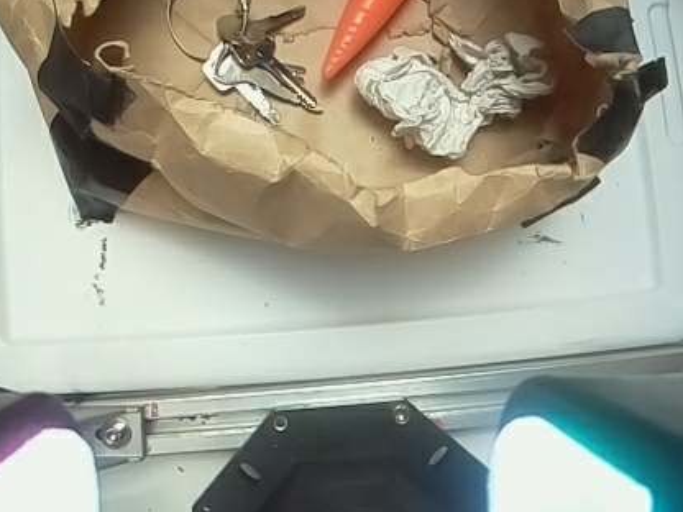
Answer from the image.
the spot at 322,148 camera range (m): 0.296
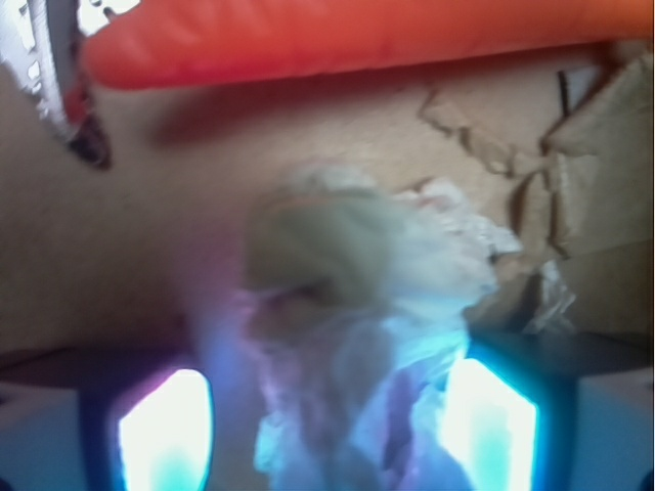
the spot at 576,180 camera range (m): 0.065
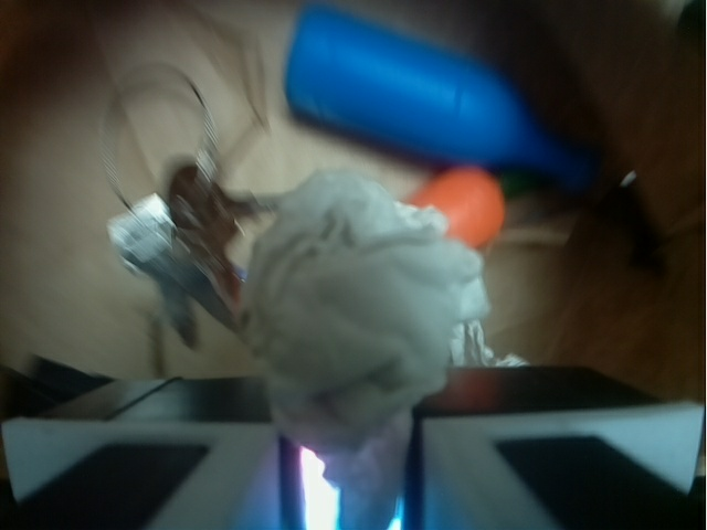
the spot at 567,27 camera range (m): 0.096
